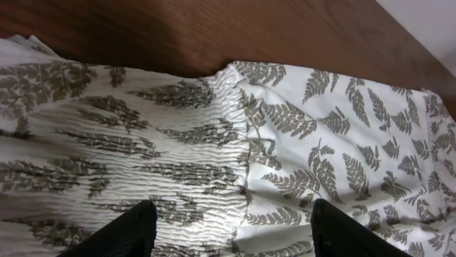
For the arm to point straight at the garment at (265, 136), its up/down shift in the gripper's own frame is 3.6 centimeters down.
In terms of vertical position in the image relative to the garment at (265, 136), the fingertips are further down.
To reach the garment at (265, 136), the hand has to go right.
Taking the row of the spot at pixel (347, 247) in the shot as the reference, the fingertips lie above it.
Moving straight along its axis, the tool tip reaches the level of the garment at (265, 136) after 13.5 centimeters.
